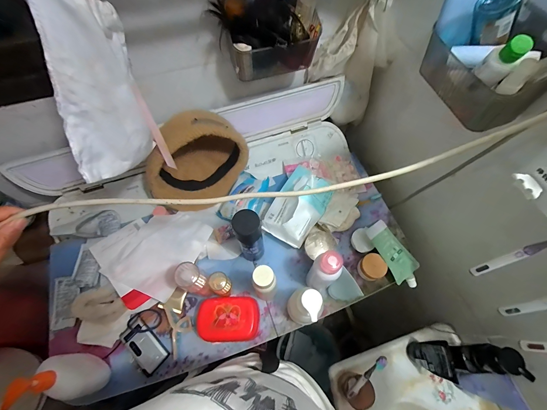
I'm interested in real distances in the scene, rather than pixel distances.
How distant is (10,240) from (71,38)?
234 millimetres

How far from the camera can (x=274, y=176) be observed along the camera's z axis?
736mm

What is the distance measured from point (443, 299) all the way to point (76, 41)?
92.4 centimetres

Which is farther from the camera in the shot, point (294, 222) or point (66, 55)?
point (294, 222)

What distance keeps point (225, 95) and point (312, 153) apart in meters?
0.29

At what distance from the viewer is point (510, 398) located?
0.50 meters

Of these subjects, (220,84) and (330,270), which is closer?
(330,270)

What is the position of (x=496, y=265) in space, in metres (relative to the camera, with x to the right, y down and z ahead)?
(0.333, 0.090, 0.389)

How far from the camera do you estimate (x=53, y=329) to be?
0.57 metres

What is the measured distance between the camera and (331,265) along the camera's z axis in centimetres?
43.4

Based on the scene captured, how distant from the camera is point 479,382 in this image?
21.92 inches

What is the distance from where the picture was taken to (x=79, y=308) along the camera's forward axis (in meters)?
0.56

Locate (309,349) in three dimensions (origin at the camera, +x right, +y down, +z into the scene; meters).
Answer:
(0.163, 0.663, 1.195)

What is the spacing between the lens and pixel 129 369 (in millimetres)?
532

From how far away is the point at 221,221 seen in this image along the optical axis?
0.66m

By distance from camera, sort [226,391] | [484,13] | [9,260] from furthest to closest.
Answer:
[9,260], [484,13], [226,391]

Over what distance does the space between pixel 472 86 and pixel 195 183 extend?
1.923 feet

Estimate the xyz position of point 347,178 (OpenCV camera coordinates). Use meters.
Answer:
(0.197, -0.072, 0.698)

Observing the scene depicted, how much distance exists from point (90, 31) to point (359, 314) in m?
1.31

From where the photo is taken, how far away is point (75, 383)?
17.72 inches

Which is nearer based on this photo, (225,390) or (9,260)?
(225,390)

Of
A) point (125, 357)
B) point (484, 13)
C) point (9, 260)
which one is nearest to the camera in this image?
point (484, 13)

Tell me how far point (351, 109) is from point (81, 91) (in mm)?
633
